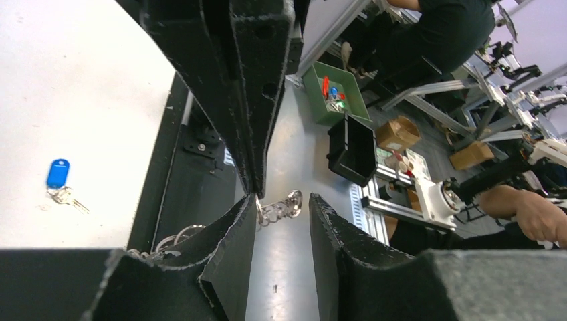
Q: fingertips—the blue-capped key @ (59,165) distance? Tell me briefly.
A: About 441 mm.
